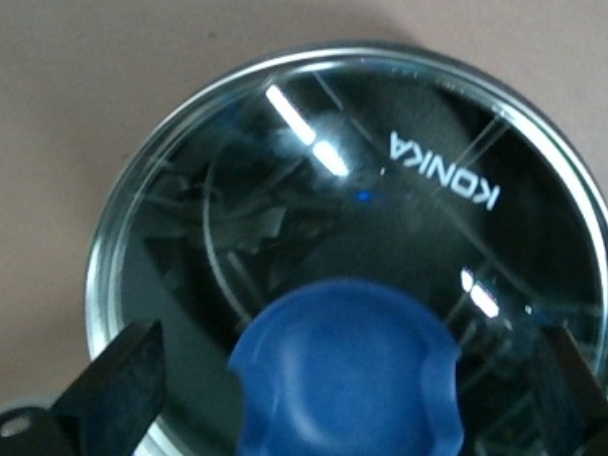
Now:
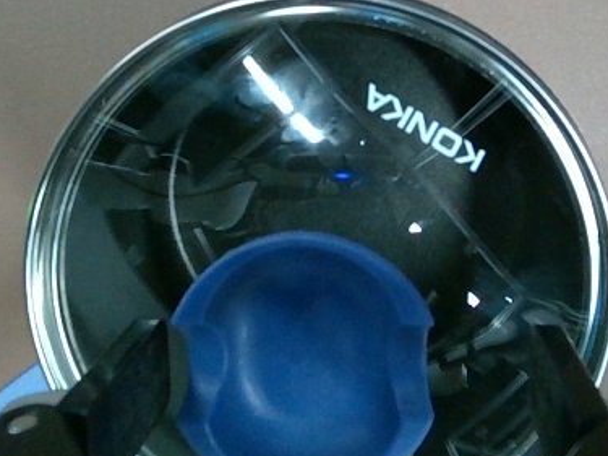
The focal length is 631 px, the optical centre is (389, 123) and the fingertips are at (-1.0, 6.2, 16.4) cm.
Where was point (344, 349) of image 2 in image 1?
[381, 380]
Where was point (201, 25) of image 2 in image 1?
[235, 83]
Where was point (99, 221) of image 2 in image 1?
[139, 249]
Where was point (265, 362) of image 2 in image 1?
[311, 395]
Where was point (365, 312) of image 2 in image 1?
[399, 347]
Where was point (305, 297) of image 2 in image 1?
[345, 337]
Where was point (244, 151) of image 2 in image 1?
[272, 180]
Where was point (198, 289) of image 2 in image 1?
[251, 332]
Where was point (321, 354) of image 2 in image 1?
[361, 386]
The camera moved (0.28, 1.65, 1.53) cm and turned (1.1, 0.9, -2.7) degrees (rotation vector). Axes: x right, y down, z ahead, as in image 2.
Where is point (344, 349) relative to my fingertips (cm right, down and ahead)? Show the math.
Match in image 1: (381, 380)
Lens distortion: small
Corrected for the turn = (381, 380) rotated by (-1.1, -0.9, 2.7) degrees = (358, 393)
Shift in y = 393 - 349 = 44 px
Pixels from centre = 393 - 123 = 270 px
Depth = (focal length * move down - pixels from centre * move ahead) / shift = (631 * 1.65 - 270 * 1.53) / 44 = (1041.15 - 413.1) / 44 = 628.05 / 44 = 14.3 cm
Right of the camera = (x - centre x) * depth / focal length = (344 - 389) * 14.3 / 631 = -1.0 cm
Down from the camera = (y - centre y) * depth / focal length = (349 - 123) * 14.3 / 631 = 5.1 cm
From the fingertips = (right, down, depth) - fingertips = (-1.0, 5.1, 14.3) - (-1.0, 6.2, 16.4) = (0.0, -1.1, -2.1) cm
If I closed now, would that point be between the fingertips? maybe
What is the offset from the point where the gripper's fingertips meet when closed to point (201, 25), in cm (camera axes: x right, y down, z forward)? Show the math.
Match in image 1: (235, 83)
Lens distortion: small
Corrected for the turn = (235, 83) rotated by (-1.1, -0.9, 2.7) degrees = (226, 88)
Shift in y = 88 - 25 = 63 px
Pixels from centre = 88 - 123 = -35 px
Depth = (focal length * move down - pixels from centre * move ahead) / shift = (631 * 1.65 - (-35) * 1.53) / 63 = (1041.15 - (-53.55)) / 63 = 1094.7 / 63 = 17.4 cm
Right of the camera = (x - centre x) * depth / focal length = (201 - 389) * 17.4 / 631 = -5.2 cm
Down from the camera = (y - centre y) * depth / focal length = (25 - 123) * 17.4 / 631 = -2.7 cm
From the fingertips = (right, down, depth) - fingertips = (-5.2, -2.7, 17.4) - (-1.0, 6.2, 16.4) = (-4.2, -8.9, 1.0) cm
If I closed now, would that point be between the fingertips? no
